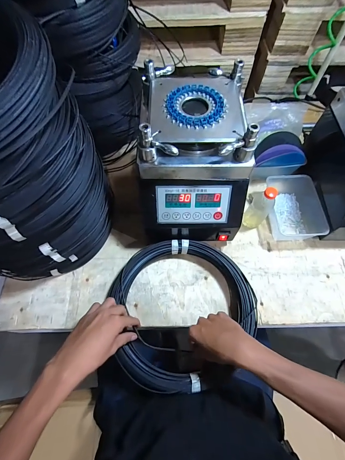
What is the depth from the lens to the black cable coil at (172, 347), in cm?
50.2
